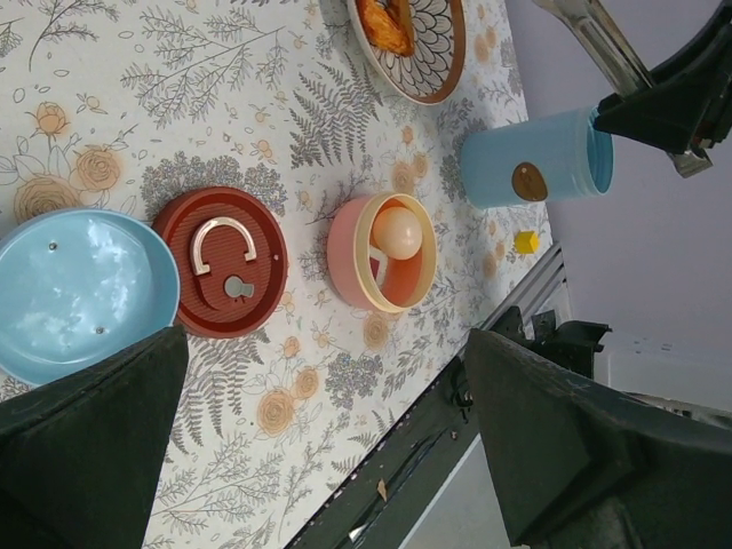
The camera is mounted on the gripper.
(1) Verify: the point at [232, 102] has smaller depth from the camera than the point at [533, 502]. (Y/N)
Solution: N
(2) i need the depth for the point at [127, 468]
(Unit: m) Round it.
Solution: Approximately 0.10 m.
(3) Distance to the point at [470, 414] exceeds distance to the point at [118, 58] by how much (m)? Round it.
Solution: Depth difference is 0.33 m.
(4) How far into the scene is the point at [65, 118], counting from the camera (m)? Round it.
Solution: 0.30 m or so.
